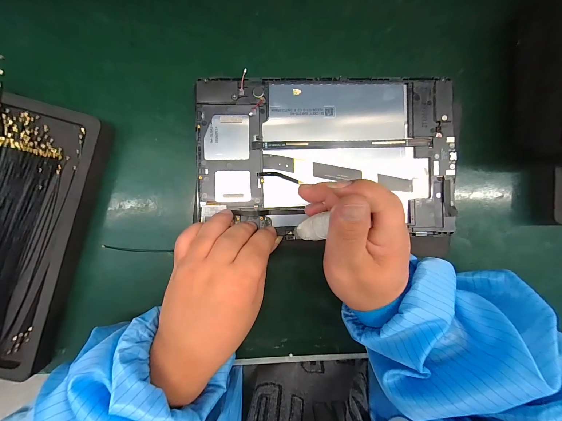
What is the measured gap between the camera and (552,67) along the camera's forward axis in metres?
0.20

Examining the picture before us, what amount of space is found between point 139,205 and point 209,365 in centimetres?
16.3

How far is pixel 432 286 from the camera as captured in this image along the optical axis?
6.63 inches

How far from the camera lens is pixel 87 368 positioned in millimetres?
144

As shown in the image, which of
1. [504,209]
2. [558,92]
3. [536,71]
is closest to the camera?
[558,92]

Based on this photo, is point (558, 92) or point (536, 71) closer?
point (558, 92)

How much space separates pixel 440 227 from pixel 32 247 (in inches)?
15.23

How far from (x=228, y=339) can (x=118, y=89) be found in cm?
25.0

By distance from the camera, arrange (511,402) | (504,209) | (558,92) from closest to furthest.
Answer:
(511,402), (558,92), (504,209)

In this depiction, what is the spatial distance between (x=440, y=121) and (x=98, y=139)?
1.046 ft

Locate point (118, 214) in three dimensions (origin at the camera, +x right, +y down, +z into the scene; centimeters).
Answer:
(-16.3, 0.4, 24.3)

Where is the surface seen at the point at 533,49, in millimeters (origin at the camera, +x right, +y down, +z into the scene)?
(233, -149, 223)

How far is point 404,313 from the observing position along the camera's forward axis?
0.515 feet

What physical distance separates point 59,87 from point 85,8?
0.09m

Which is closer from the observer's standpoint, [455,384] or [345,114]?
[455,384]

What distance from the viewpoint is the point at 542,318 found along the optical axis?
0.517 ft

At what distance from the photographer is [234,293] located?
0.17m

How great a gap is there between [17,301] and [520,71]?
528 millimetres

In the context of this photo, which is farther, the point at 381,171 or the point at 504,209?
the point at 504,209

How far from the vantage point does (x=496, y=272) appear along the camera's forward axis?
7.87 inches

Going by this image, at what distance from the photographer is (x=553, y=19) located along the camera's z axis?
0.21 meters

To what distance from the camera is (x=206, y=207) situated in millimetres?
219

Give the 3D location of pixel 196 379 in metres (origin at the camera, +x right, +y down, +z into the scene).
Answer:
(-0.059, 0.117, 0.167)
